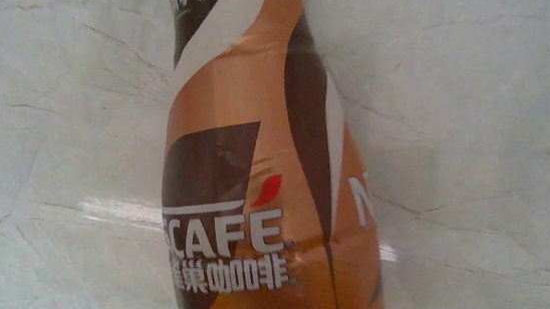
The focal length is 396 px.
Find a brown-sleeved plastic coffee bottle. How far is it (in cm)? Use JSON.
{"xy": [253, 230], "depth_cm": 8.6}
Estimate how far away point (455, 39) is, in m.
0.120
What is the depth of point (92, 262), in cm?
16.1
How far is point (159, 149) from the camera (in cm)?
14.4
